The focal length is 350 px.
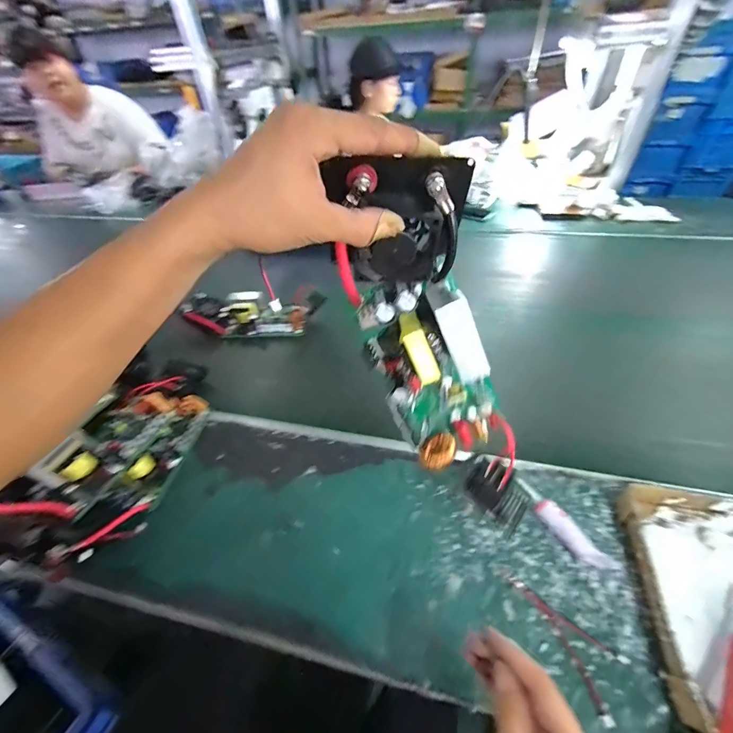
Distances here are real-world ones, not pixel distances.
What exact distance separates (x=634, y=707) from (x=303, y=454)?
0.464m

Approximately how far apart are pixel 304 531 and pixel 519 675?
30.7cm

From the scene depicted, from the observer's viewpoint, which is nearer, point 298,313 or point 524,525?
point 524,525

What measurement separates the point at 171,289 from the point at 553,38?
2206 millimetres

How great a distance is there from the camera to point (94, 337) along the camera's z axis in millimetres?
213

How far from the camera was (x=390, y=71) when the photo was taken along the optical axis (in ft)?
4.483

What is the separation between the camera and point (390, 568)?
0.446m

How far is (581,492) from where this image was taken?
0.487 meters

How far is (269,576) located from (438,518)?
0.232 metres

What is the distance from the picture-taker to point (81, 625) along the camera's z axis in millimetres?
799

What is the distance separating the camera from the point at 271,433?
0.595 meters

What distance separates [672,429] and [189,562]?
1357 millimetres

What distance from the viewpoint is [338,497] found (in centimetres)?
51.2

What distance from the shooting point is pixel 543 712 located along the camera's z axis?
23.1 cm

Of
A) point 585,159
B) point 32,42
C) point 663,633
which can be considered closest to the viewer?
point 663,633

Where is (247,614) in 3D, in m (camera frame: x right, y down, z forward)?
(-0.145, 0.303, 0.429)

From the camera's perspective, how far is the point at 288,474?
1.778 ft

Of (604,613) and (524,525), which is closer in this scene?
(604,613)

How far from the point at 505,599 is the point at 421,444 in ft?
0.709

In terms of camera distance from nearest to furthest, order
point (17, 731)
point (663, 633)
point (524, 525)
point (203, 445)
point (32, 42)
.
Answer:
1. point (663, 633)
2. point (524, 525)
3. point (203, 445)
4. point (17, 731)
5. point (32, 42)

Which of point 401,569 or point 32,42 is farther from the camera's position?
point 32,42

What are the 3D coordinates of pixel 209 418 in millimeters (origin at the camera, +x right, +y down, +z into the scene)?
(-278, 92, 621)

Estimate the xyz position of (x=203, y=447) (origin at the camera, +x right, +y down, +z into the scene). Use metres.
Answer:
(-0.270, 0.135, 0.584)
